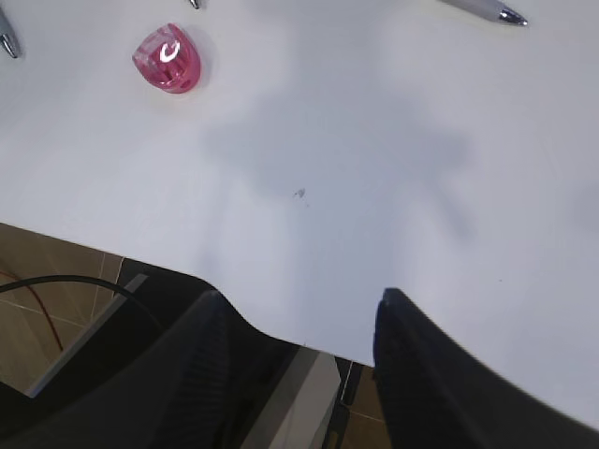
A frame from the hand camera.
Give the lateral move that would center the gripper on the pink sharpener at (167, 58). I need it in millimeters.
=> left 79 millimeters
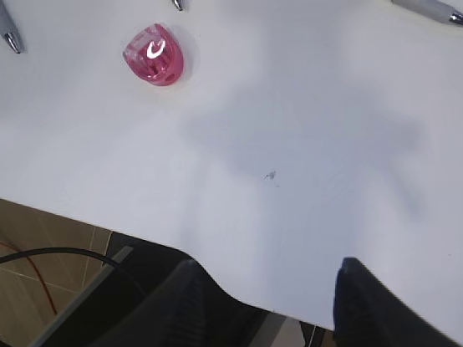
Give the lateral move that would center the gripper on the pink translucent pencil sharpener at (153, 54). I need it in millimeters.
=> left 76 millimeters
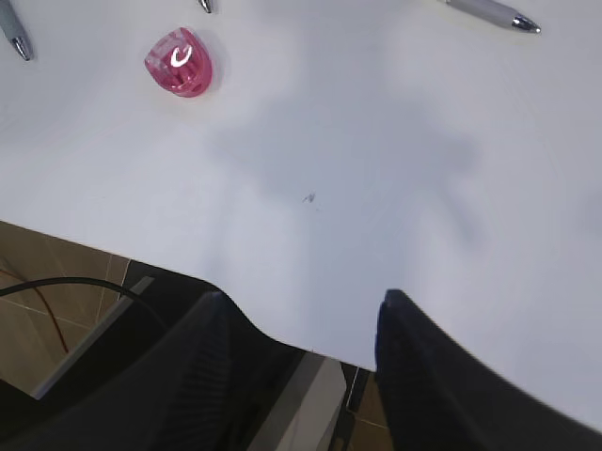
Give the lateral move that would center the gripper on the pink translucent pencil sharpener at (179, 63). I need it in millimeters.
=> left 72 millimeters
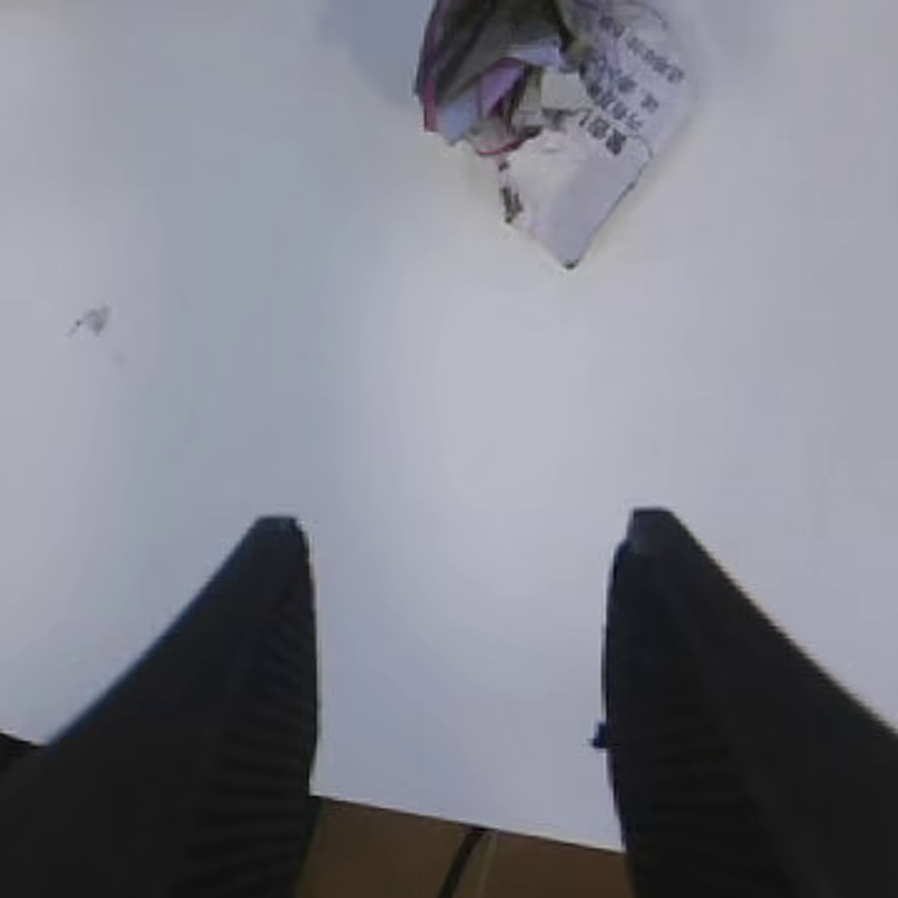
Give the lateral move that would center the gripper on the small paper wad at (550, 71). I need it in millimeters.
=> right 18 millimeters
